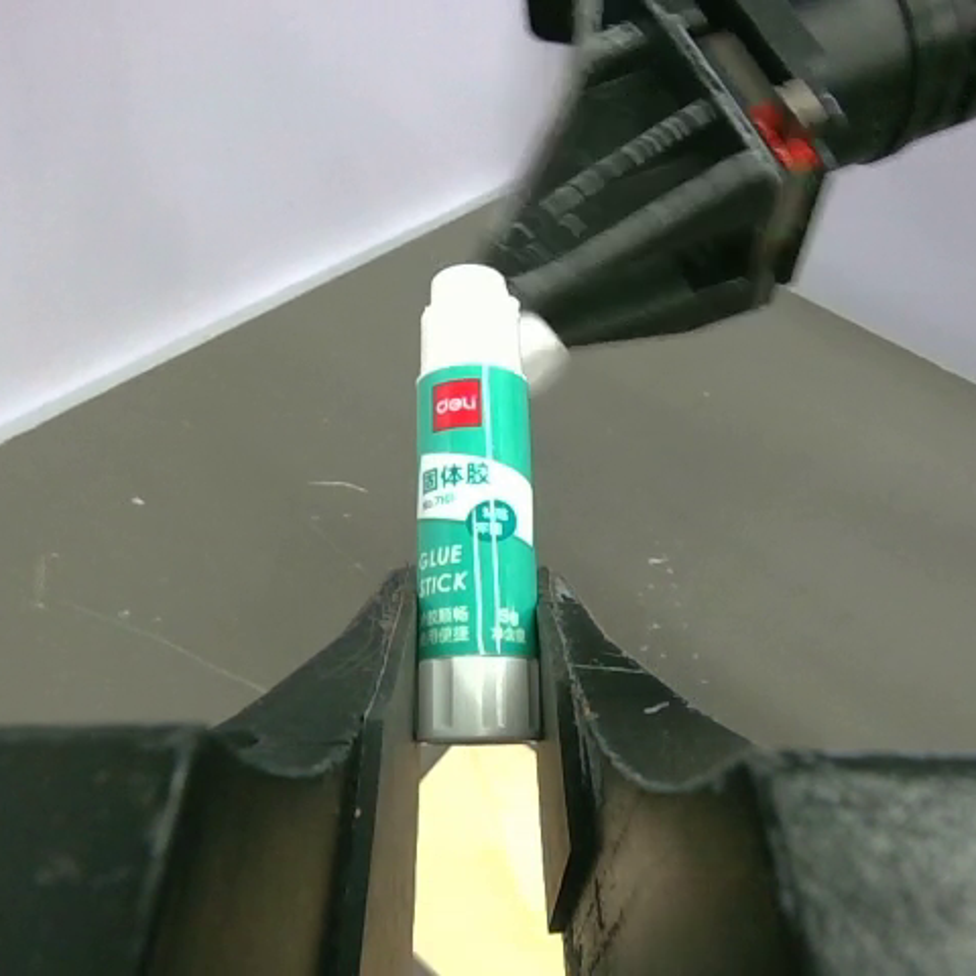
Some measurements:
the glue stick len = 82 millimeters
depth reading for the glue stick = 126 millimeters
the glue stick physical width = 19 millimeters
